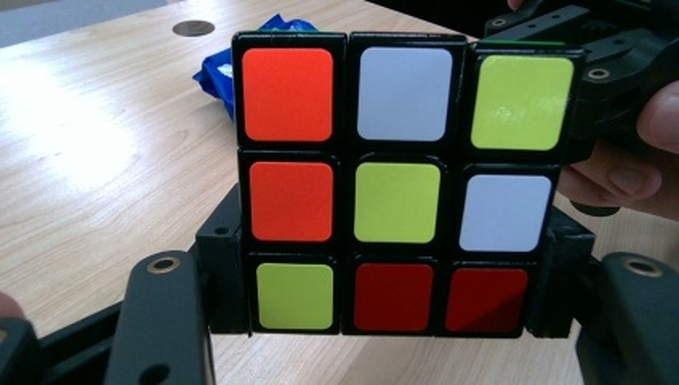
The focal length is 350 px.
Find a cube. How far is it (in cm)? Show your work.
Location: (396, 188)
Endpoints: (354, 202), (437, 202)
Apparent size = 437 - 354 = 83 px
Physical size ~ 1.6 cm
Distance from the camera = focal length * physical size / apparent size = 350 * 1.6 / 83 = 6.7 cm
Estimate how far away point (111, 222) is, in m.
0.218
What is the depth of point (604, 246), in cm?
23.8
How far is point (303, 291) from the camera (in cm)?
7.6
